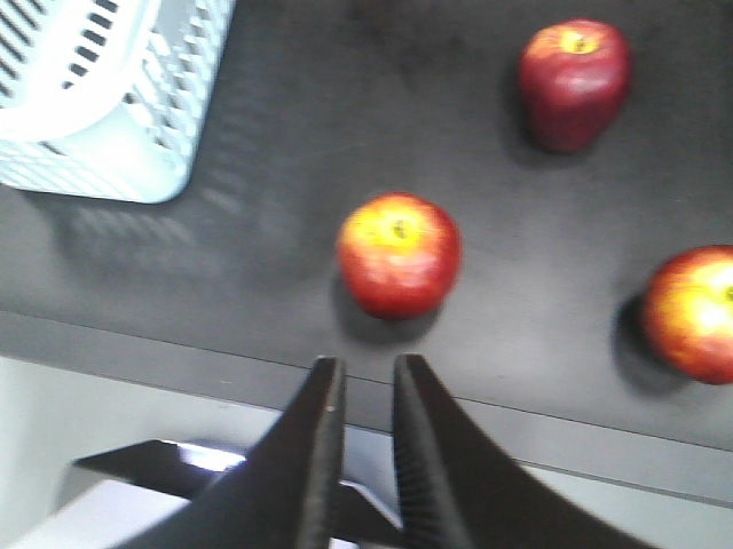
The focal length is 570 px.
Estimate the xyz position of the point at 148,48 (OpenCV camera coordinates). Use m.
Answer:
(-0.134, -0.128, 0.350)

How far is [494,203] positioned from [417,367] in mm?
327

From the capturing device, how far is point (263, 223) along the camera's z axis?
43.0cm

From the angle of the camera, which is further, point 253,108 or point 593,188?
point 253,108

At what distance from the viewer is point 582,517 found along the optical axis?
6.4cm

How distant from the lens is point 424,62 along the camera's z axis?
0.470 metres

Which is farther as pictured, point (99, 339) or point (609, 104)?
point (609, 104)

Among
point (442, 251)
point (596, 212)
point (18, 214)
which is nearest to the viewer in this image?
point (442, 251)

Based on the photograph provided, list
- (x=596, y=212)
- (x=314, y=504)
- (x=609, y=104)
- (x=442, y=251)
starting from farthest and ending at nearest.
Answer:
(x=596, y=212) → (x=609, y=104) → (x=442, y=251) → (x=314, y=504)

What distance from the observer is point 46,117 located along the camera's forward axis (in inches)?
11.67

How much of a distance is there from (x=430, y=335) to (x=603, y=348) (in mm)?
114

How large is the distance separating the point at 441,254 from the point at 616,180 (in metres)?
0.173

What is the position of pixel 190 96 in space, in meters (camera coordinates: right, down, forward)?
(-0.132, -0.120, 0.426)

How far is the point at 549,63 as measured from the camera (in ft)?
1.202

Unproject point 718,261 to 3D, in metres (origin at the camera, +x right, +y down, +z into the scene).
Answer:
(0.194, 0.003, 0.313)

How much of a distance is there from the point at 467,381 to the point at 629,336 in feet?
0.366

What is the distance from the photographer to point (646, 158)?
42.1cm

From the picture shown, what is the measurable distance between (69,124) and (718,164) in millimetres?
430

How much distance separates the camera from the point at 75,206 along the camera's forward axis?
0.447m

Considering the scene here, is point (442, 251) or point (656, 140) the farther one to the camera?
point (656, 140)

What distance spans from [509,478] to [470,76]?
431 mm

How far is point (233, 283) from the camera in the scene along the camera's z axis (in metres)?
0.414

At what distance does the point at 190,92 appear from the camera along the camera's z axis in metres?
0.426
